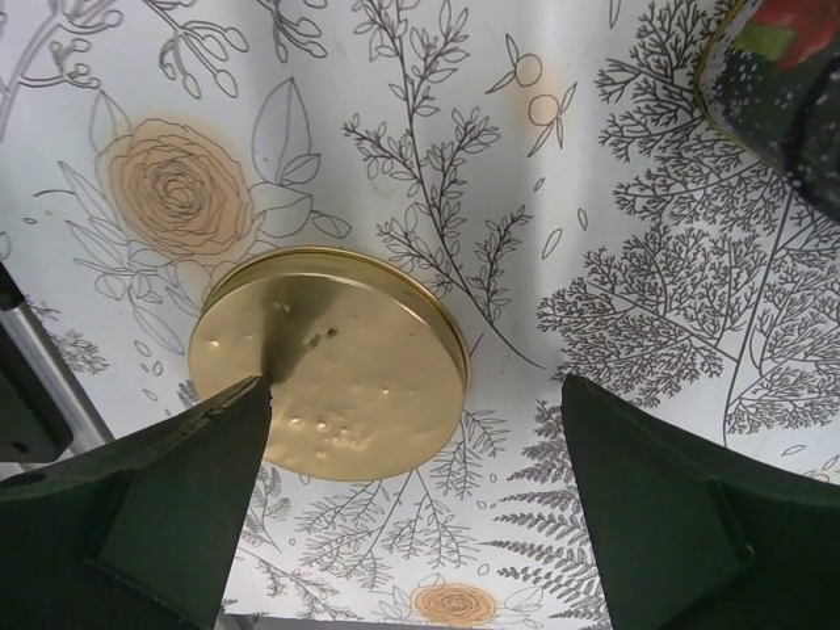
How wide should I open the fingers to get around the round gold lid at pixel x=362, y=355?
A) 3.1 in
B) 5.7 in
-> A
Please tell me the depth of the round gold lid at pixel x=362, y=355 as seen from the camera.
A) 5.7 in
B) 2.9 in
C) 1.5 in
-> A
